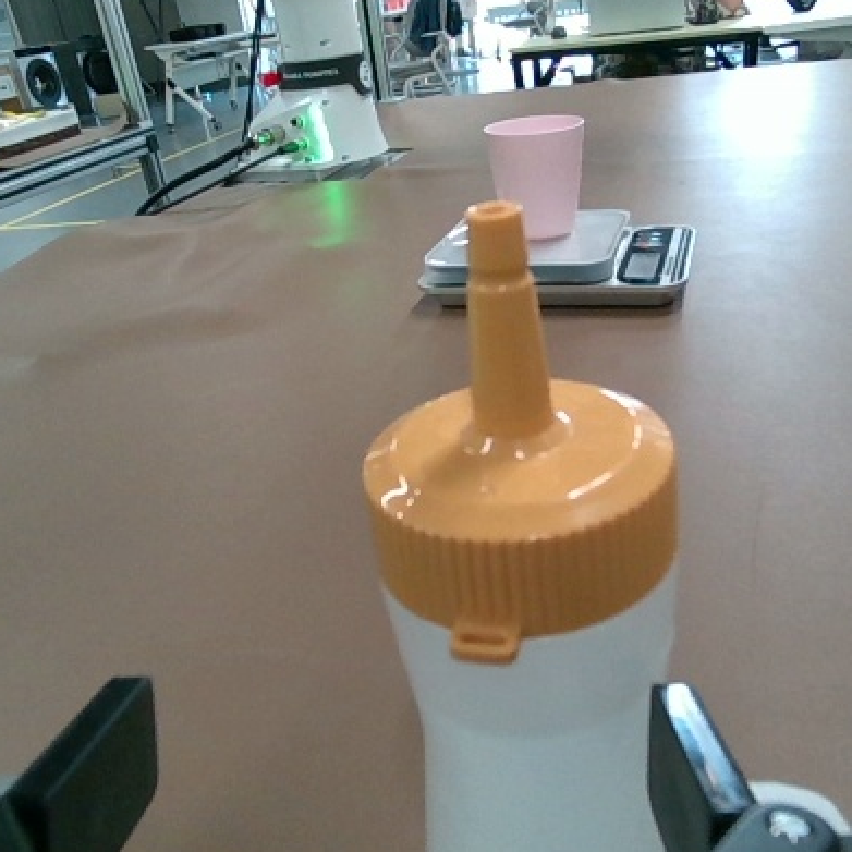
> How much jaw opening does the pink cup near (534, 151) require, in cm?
about 6.6 cm
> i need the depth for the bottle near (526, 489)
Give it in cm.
about 12.7 cm
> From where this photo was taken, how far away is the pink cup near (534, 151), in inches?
about 24.2 in
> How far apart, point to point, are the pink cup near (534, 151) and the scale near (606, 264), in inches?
about 3.9 in
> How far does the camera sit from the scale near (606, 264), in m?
about 0.611 m
